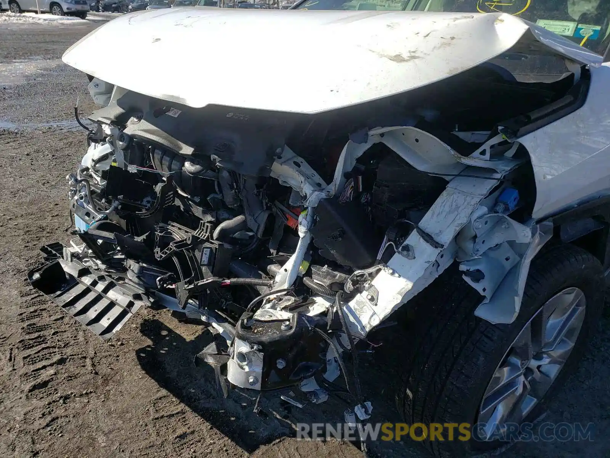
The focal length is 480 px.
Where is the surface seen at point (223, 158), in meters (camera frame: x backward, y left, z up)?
(-2.35, 0.40, 0.35)

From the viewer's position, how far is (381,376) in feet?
9.64

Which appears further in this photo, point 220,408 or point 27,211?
point 27,211

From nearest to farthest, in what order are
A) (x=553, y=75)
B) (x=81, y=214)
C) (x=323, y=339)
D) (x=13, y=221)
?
(x=323, y=339) < (x=553, y=75) < (x=81, y=214) < (x=13, y=221)

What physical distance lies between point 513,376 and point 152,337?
7.28ft

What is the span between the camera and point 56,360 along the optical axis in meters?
2.93

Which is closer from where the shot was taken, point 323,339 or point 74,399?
point 323,339

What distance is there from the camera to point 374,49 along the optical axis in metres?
2.02

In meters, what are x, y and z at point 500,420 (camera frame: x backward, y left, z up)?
(-2.51, -1.02, -1.00)

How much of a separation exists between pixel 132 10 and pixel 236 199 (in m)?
24.2

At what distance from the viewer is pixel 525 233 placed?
6.54 feet

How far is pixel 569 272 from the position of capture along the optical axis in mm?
2344

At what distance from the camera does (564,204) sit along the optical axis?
7.31 feet

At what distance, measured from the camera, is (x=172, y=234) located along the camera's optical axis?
2.71 meters

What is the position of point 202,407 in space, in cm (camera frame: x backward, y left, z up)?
(-269, 57, -100)

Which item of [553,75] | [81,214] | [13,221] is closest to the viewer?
[553,75]

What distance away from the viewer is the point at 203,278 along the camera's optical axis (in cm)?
257

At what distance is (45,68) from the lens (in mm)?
11531

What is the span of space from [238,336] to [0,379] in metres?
1.69

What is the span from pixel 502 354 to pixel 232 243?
1428 millimetres

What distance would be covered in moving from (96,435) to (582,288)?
8.76ft

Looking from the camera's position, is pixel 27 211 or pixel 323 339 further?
pixel 27 211

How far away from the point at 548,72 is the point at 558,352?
61.1 inches
